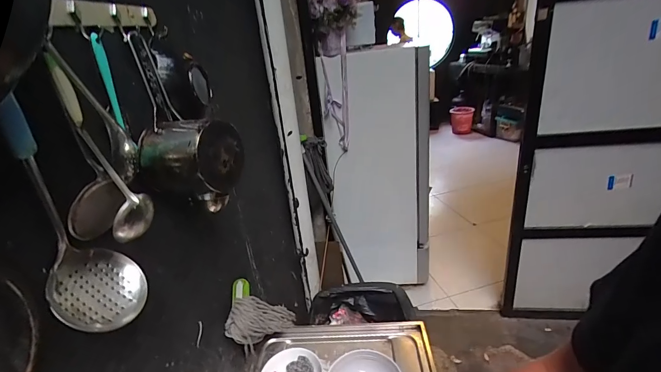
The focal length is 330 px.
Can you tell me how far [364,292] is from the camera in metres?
1.372

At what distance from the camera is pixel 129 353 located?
499 millimetres

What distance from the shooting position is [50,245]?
378 mm

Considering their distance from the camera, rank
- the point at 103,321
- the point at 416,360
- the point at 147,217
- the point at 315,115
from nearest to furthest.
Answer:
the point at 103,321, the point at 147,217, the point at 416,360, the point at 315,115

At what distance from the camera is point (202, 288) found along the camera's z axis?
0.721 m

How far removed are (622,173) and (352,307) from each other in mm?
1294

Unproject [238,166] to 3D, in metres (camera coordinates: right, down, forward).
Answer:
(-0.157, -0.033, 0.565)

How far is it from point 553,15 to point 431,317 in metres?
1.542

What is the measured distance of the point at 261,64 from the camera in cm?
111.7

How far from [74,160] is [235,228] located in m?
0.501

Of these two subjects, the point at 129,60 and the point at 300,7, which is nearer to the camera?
the point at 129,60

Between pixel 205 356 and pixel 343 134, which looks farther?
pixel 343 134

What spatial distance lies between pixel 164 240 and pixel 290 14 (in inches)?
34.10

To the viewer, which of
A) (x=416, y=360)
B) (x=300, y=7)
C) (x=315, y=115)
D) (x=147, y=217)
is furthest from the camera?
(x=315, y=115)

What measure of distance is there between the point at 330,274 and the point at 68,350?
1.302 meters

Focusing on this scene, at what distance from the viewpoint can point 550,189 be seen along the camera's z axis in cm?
150.7

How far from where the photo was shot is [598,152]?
1.413m

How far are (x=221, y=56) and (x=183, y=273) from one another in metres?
0.799

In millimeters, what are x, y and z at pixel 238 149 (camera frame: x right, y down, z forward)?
(-158, -63, 572)

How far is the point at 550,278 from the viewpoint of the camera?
1.700 metres

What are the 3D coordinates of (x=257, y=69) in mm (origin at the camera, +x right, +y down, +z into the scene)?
(-248, -396, 1139)

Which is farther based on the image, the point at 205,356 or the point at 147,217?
the point at 205,356

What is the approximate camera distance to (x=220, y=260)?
79.2 cm
